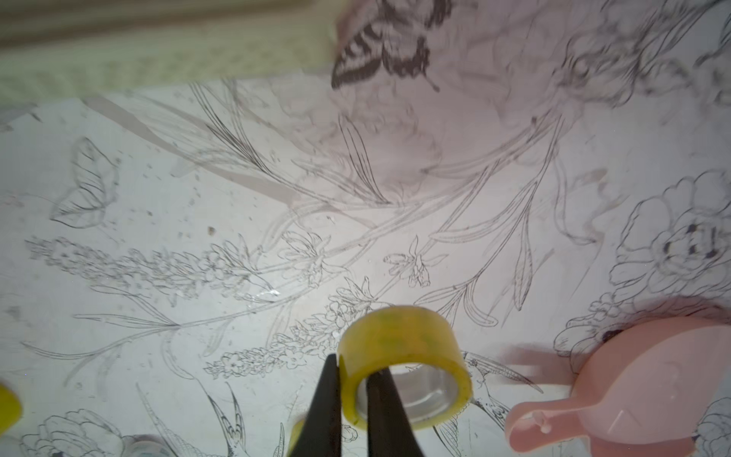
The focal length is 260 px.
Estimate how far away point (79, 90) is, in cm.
15.7
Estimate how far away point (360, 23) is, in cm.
15.0
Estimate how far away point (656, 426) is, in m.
0.228
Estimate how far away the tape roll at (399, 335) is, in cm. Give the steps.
True span ≈ 4.1 cm
Edges: (340, 373), (464, 363)
Span in pixels = √((464 - 340)² + (373 - 363)²) = 124 px
Distance from the camera = focal length · true span / span in pixels = 260 · 4.1 / 124 = 8.6 cm
